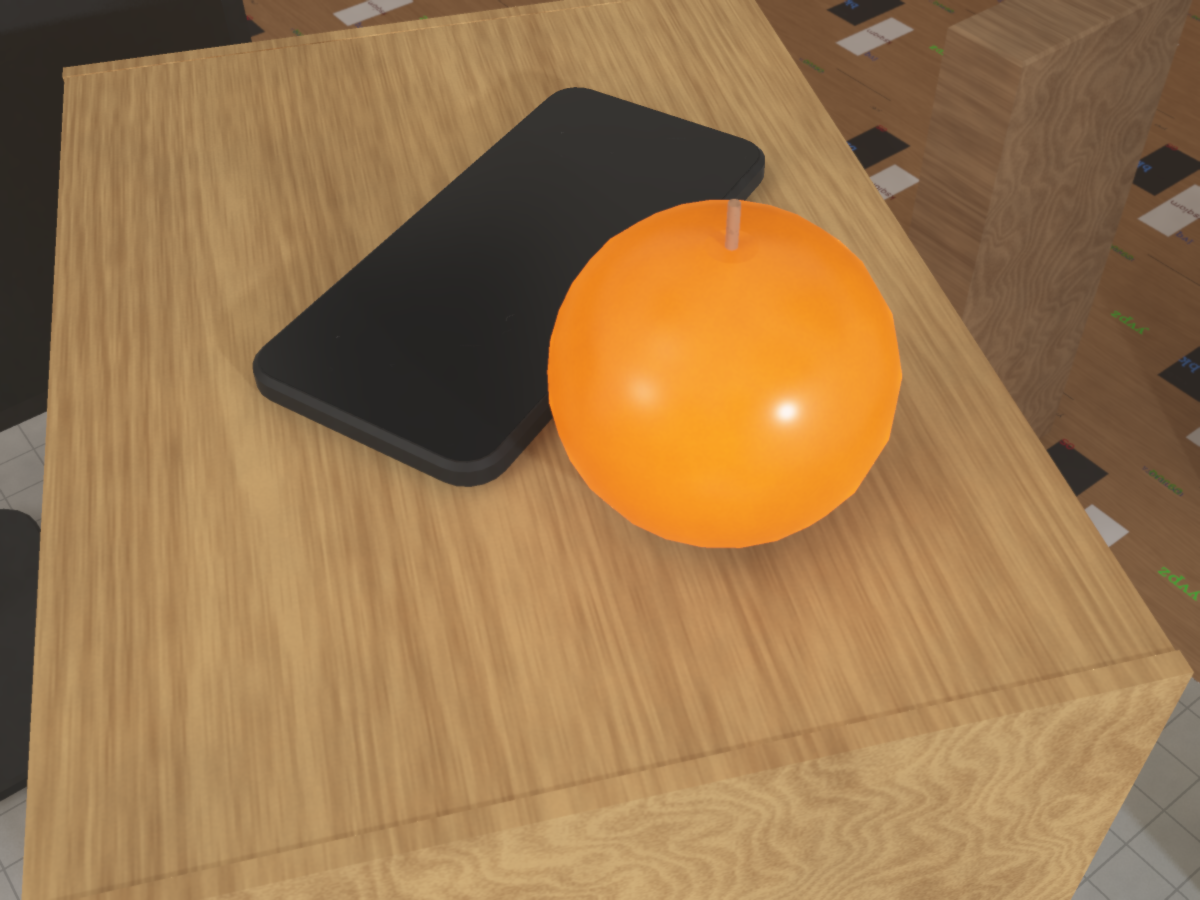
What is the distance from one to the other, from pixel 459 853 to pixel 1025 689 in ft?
0.381

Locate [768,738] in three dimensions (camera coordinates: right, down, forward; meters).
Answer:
(0.033, 0.056, 0.264)

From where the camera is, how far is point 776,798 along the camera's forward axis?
26.8 cm

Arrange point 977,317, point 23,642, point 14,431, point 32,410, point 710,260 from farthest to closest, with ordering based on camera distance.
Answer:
1. point 977,317
2. point 14,431
3. point 23,642
4. point 32,410
5. point 710,260

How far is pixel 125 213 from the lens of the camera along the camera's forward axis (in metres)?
0.383

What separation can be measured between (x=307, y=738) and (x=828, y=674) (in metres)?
0.105

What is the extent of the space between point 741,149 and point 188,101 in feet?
0.572

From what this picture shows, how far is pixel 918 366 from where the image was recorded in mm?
336

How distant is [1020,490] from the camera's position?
0.307m

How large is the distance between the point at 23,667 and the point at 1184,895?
1.771 ft

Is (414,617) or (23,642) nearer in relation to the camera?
(414,617)

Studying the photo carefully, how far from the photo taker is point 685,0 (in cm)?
46.1

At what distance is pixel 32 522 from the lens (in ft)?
2.351

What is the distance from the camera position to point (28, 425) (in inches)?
30.71

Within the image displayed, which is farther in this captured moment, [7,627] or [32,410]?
[7,627]

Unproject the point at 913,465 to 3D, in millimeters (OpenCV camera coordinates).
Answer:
(73, 4, 313)

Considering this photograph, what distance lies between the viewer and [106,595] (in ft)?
0.953

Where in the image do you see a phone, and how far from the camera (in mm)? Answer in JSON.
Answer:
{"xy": [490, 284], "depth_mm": 347}
